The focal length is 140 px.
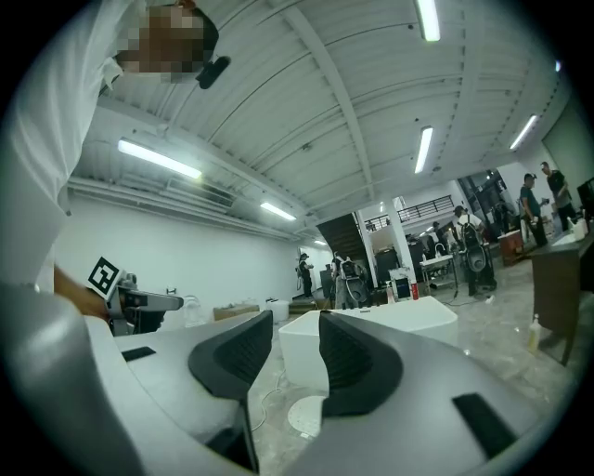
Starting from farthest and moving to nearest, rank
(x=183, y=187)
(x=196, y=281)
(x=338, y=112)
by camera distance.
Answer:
(x=196, y=281)
(x=183, y=187)
(x=338, y=112)

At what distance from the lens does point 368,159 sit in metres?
2.25

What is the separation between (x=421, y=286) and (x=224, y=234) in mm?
4969

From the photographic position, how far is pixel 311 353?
0.97 meters

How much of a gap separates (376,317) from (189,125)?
2.92m

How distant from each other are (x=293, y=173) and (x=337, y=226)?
2723mm

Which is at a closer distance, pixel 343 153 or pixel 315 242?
pixel 343 153

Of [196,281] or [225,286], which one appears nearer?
[196,281]

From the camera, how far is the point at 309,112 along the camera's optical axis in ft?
4.47

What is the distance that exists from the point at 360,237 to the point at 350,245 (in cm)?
47.6

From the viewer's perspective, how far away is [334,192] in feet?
10.66

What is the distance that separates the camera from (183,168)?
1460 millimetres

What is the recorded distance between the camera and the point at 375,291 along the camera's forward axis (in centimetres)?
318.4

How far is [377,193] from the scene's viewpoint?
11.369ft

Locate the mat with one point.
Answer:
[309, 414]

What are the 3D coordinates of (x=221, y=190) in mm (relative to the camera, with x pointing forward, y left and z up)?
(2300, 1387, 898)

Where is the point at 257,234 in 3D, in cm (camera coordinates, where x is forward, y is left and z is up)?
(407.0, 118.6, 14.0)

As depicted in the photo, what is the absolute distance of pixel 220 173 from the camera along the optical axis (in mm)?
2057
